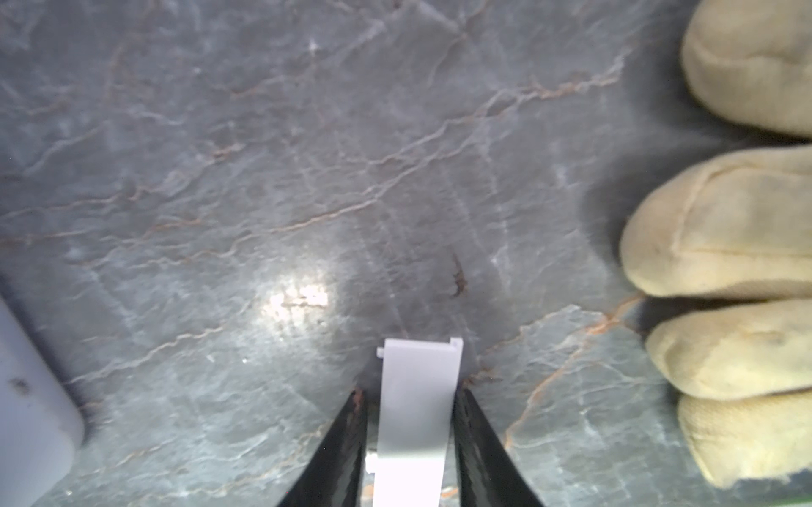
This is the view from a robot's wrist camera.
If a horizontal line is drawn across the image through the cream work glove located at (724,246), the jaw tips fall below it.
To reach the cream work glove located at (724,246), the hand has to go right.
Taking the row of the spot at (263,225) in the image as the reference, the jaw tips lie below it.
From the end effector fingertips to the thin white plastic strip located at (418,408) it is 0.3 centimeters.
